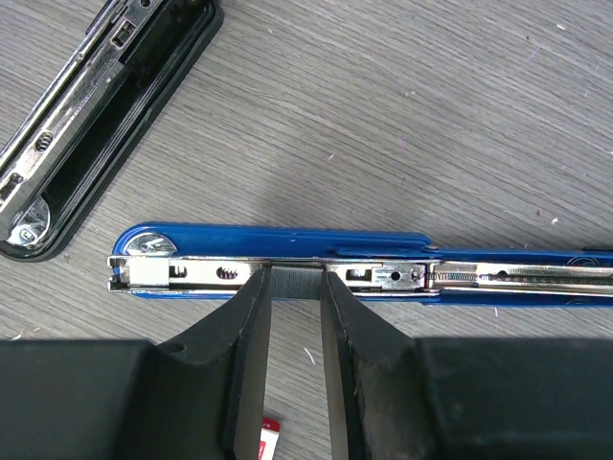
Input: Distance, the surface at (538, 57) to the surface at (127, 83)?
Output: 19.1 centimetres
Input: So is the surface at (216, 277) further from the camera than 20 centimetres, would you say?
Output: No
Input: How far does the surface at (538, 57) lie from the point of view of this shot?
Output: 17.6 centimetres
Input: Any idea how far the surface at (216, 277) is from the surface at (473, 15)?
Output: 16.9 centimetres
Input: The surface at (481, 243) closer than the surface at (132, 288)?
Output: No
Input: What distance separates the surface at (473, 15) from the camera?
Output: 17.5 centimetres
